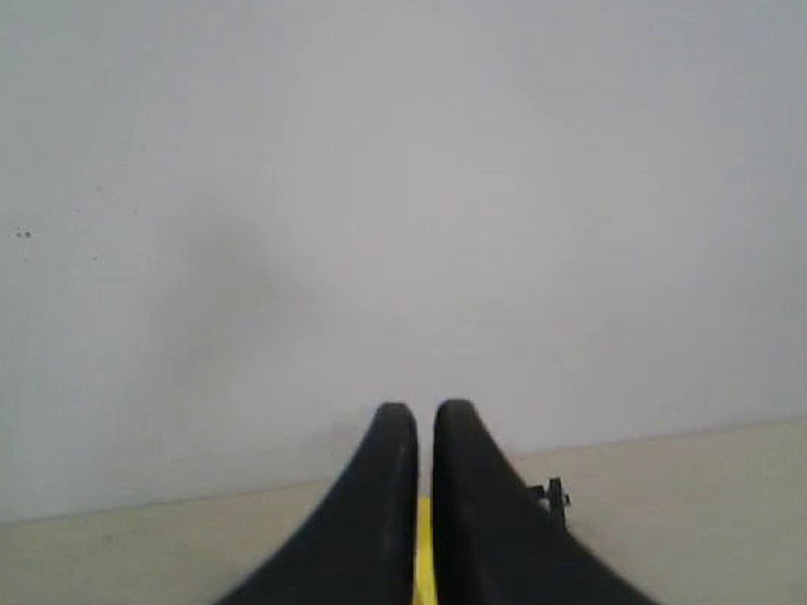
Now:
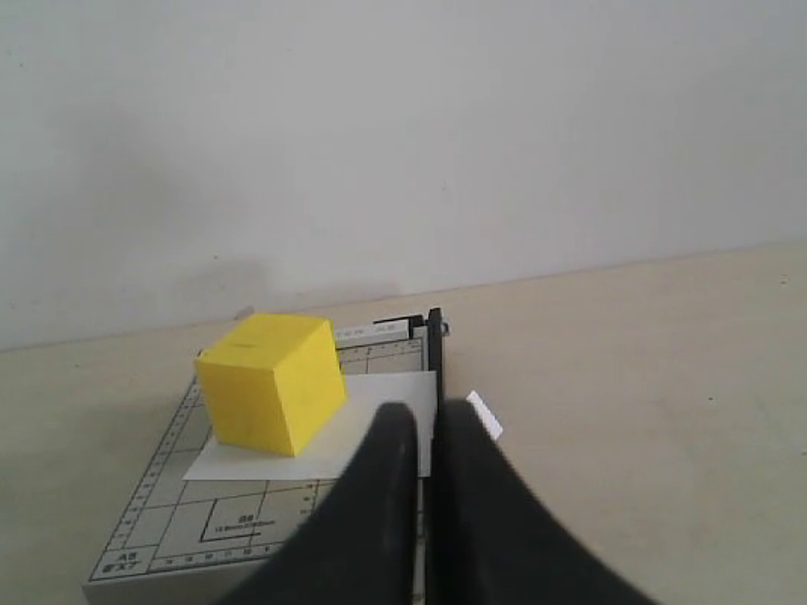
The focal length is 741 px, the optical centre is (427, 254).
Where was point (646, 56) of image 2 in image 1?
[748, 230]
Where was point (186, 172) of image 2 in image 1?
[321, 346]
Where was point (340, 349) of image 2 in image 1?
hidden
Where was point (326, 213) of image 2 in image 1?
[447, 379]
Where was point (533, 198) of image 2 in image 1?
[645, 362]
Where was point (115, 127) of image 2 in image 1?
[261, 310]
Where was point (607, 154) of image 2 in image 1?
[717, 320]
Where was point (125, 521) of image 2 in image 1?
out of view
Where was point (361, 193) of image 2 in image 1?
[479, 361]
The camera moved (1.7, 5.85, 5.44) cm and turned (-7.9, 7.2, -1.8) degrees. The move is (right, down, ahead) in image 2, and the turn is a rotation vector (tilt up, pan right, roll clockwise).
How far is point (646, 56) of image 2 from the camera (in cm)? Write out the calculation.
In image 1: (748, 230)
Lens distortion: small
Corrected for the turn = (748, 230) rotated by (7.9, -7.2, 1.8) degrees = (648, 138)
Shift in y = 138 - 56 = 82 px
Pixels from centre = 138 - 254 = -116 px
Depth = (focal length × move down - pixels from centre × move ahead) / shift = (741 × 5.85 - (-116) × 5.44) / 82 = (4334.85 - (-631.04)) / 82 = 4965.89 / 82 = 60.6 cm
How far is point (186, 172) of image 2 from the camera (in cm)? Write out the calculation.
In image 1: (321, 346)
Lens distortion: small
Corrected for the turn = (321, 346) rotated by (7.9, -7.2, 1.8) degrees = (223, 239)
Shift in y = 239 - 172 = 67 px
Pixels from centre = 239 - 254 = -15 px
Depth = (focal length × move down - pixels from centre × move ahead) / shift = (741 × 5.85 - (-15) × 5.44) / 67 = (4334.85 - (-81.6)) / 67 = 4416.45 / 67 = 65.9 cm
